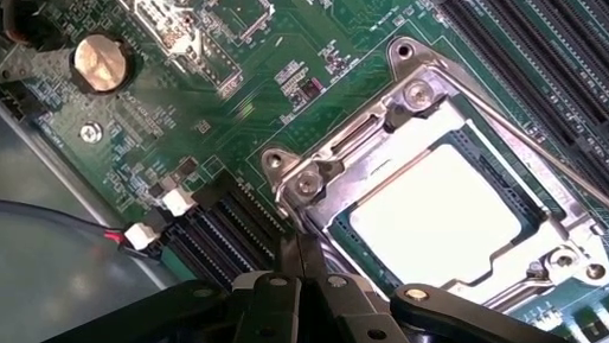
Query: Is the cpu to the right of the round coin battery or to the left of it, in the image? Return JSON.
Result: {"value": "right"}
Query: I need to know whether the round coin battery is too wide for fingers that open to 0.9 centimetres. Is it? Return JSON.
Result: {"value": true}
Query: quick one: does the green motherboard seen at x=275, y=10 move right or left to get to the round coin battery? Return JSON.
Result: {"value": "left"}
